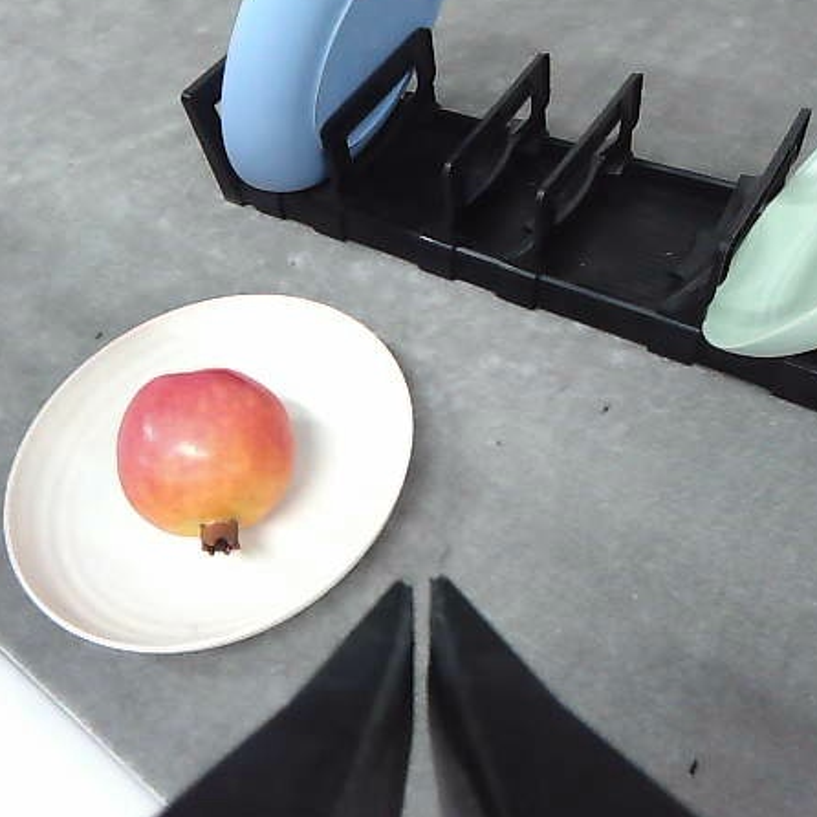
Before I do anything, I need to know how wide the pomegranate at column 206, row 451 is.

I'd say 7.6 centimeters.

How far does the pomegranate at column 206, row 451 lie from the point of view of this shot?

I'd say 34.2 centimeters.

